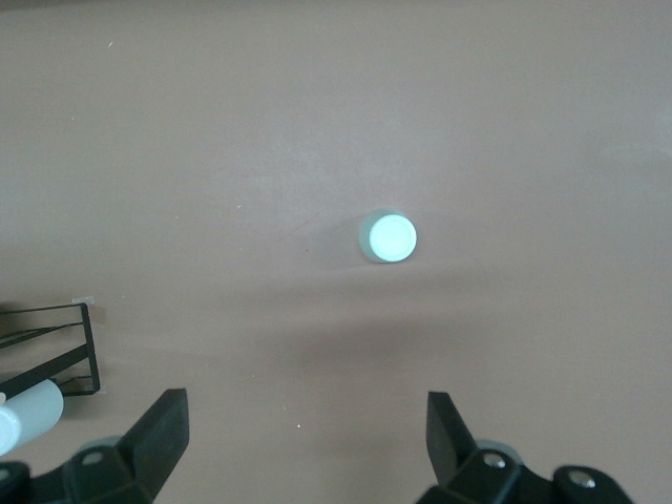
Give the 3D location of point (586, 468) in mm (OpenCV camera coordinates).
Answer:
(61, 53, 100)

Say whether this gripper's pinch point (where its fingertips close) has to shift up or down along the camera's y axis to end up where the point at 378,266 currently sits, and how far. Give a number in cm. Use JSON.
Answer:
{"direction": "up", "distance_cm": 4.2}

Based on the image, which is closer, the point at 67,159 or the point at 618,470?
the point at 67,159

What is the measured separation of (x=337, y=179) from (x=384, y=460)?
1.366 feet

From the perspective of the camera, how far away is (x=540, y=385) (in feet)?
1.930

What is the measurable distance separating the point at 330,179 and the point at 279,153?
0.253 ft

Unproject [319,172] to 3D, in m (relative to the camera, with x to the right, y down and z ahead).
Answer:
(-0.026, -0.111, 0.560)

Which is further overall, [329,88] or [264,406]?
[264,406]

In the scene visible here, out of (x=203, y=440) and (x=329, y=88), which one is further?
(x=203, y=440)

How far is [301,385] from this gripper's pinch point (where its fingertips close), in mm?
445

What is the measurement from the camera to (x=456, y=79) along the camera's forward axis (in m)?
0.549

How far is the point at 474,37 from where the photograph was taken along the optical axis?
544 millimetres

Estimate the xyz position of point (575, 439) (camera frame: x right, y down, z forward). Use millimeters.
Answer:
(351, 275, 596)

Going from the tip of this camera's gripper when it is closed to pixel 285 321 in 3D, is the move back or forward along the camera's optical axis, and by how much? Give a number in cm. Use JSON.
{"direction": "forward", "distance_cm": 41.4}

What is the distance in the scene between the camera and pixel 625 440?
59.6 centimetres

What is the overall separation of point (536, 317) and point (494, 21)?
1.353 feet

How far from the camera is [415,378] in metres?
0.587

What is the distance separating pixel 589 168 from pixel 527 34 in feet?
0.662

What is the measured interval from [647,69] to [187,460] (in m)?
0.851

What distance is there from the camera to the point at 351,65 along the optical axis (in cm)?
54.7

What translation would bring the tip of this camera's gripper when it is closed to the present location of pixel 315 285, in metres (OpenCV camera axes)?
(-0.022, -0.015, 0.410)

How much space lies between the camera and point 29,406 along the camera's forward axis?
0.462 m

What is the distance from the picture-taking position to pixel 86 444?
1.946 feet

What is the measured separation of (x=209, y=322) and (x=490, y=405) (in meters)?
0.425

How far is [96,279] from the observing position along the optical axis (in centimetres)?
57.2
